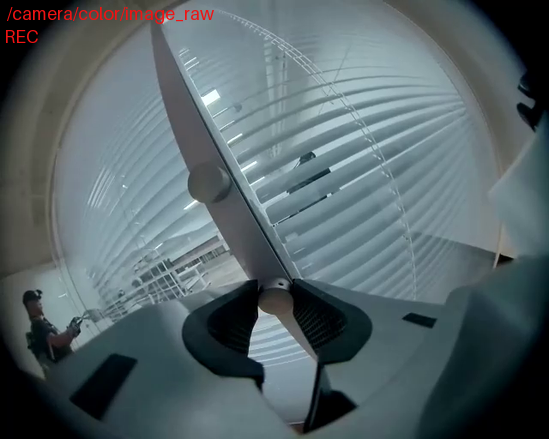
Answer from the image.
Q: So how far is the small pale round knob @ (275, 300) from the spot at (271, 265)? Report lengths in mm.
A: 28
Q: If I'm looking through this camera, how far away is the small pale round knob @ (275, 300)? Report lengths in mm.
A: 90
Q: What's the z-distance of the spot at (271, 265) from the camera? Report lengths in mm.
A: 101
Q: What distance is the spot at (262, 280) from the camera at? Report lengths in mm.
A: 100
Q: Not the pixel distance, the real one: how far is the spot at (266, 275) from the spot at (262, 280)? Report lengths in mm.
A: 6
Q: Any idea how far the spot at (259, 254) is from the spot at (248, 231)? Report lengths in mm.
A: 20
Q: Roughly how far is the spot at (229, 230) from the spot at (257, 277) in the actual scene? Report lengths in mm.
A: 45
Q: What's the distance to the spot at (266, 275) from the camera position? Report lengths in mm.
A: 101
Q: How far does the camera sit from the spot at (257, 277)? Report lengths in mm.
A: 101
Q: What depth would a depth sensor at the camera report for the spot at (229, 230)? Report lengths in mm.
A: 99
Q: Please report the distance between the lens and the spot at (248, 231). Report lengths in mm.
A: 99
